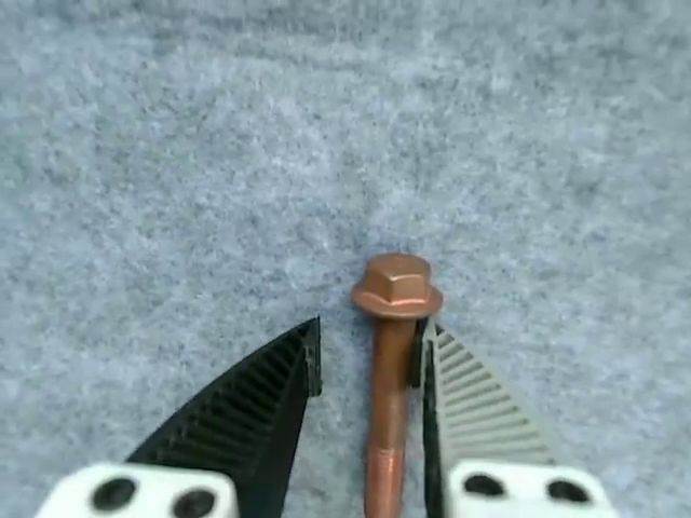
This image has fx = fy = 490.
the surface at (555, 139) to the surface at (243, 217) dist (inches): 3
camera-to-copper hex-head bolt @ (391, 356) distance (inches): 5
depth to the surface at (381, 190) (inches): 5
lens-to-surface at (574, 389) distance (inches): 5
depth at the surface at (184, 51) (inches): 4
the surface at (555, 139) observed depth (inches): 4
